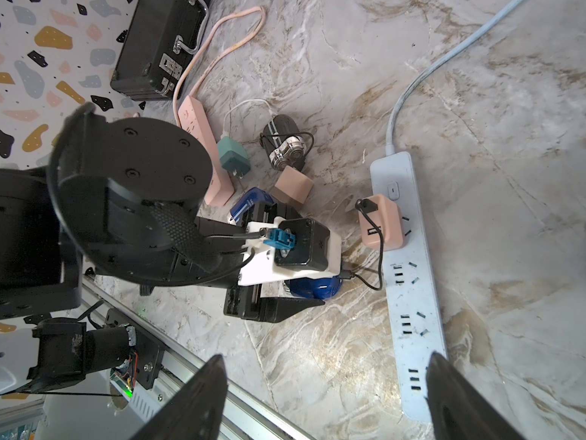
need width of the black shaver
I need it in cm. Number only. 5.4
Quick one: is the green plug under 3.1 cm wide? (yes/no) No
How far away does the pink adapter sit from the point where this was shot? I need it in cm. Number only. 21.3
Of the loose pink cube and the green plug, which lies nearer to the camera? loose pink cube
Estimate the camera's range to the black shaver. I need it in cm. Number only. 33.6
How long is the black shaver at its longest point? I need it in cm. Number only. 7.8
